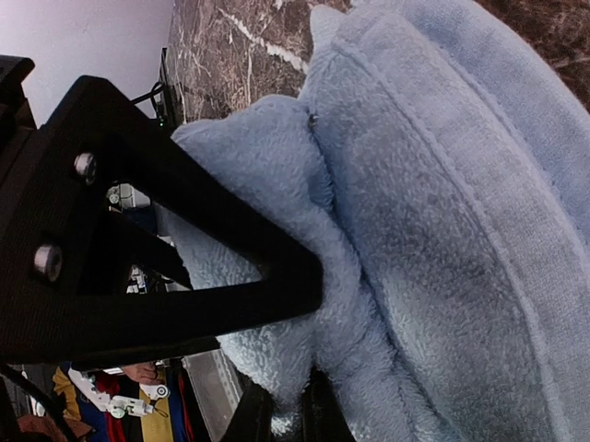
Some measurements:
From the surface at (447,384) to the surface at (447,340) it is 1.3 cm.
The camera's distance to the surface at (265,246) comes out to 7.3 cm.
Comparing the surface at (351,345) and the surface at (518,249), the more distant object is the surface at (351,345).
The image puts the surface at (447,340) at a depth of 6.2 cm.
